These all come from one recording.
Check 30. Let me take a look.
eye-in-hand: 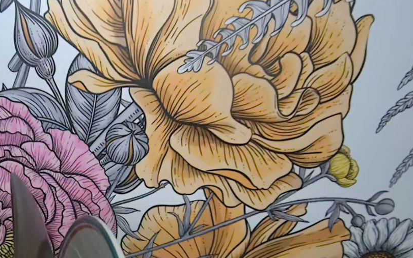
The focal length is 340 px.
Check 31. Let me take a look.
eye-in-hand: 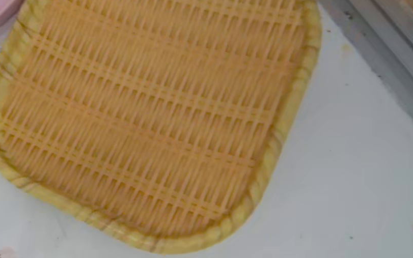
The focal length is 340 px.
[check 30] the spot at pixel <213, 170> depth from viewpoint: 43.6 cm
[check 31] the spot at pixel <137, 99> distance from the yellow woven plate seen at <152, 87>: 1.2 cm
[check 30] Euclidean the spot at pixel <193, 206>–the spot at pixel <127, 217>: 8.4 cm
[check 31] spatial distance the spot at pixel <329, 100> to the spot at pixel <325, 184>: 5.3 cm
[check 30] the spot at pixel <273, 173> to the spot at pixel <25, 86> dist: 30.7 cm
